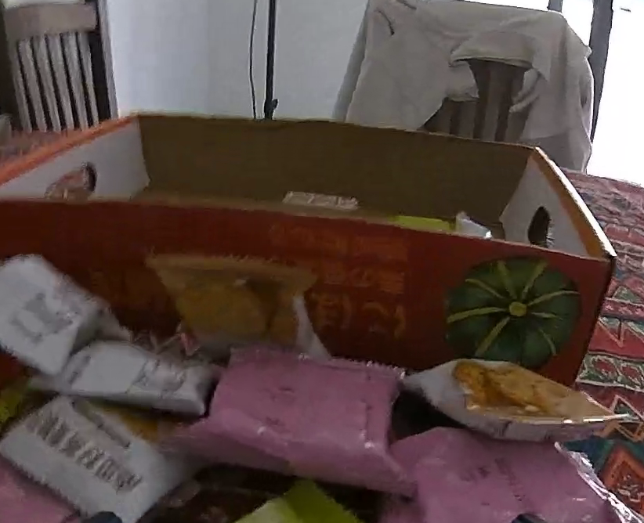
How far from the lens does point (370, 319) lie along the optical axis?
0.827ft

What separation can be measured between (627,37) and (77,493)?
3710 millimetres

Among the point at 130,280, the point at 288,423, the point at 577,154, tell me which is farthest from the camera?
the point at 577,154

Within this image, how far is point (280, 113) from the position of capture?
1937 millimetres

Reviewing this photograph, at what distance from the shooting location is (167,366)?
0.668 feet

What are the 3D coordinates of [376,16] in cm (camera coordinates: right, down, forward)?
(11.4, -53.5, 117.5)

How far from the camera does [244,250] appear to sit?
24.8cm

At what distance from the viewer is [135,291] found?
26.9 cm

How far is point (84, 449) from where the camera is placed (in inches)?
6.32

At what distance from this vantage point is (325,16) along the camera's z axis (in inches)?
72.57

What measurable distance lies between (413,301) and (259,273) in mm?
68

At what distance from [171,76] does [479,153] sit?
4.695 feet

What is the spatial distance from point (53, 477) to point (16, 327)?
2.20 inches

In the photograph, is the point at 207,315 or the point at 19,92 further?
the point at 19,92

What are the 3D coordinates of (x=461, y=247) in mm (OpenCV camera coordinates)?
(55, -7, 230)

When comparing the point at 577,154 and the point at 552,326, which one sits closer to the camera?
the point at 552,326

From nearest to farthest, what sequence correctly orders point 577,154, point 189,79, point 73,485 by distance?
1. point 73,485
2. point 577,154
3. point 189,79

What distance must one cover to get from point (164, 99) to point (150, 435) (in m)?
1.608

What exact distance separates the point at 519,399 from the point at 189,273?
132mm

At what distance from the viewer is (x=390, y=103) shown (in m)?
1.210

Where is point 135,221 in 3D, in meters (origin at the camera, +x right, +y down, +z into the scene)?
(-0.083, -0.020, 0.252)

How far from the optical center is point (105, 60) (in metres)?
1.176
